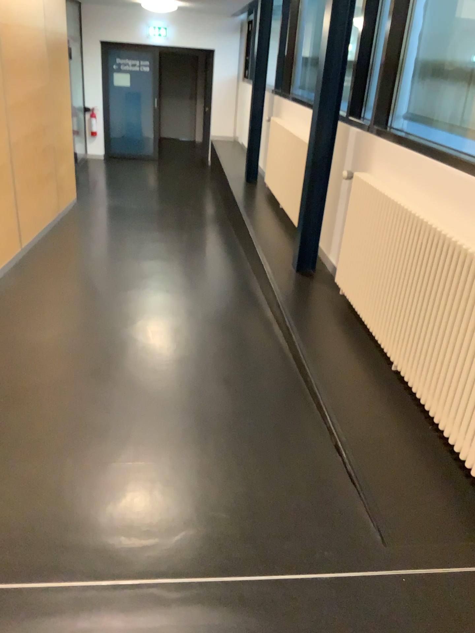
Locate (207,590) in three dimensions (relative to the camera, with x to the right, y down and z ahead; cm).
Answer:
(-9, 84, 158)

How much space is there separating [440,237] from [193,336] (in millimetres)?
1635

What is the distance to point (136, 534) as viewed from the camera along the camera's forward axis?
176 centimetres

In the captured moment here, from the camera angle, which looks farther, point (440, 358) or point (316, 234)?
point (316, 234)

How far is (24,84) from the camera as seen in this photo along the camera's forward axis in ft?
15.0

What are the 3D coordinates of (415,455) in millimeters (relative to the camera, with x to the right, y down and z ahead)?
(746, 606, 2209)

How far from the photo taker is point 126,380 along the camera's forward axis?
2.74 meters

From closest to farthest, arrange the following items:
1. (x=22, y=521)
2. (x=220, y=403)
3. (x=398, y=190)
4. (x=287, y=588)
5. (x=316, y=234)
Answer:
(x=287, y=588) → (x=22, y=521) → (x=220, y=403) → (x=398, y=190) → (x=316, y=234)

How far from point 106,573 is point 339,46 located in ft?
11.0

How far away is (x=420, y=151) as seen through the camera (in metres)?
2.73

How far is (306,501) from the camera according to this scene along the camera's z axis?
1957mm

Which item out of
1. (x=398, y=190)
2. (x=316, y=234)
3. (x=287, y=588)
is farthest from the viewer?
(x=316, y=234)

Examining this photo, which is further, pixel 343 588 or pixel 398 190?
pixel 398 190

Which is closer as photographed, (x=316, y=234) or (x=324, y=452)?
(x=324, y=452)

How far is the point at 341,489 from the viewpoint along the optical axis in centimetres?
202

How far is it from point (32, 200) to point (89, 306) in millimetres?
1727

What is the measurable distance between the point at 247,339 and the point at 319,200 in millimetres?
1270

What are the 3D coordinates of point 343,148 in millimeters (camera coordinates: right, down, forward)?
(787, -1183, 3887)

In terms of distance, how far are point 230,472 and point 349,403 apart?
28.8 inches

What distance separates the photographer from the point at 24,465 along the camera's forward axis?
6.76ft

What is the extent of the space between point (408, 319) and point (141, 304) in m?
1.95

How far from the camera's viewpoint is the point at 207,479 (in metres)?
2.05

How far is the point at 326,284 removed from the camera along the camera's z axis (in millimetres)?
3904
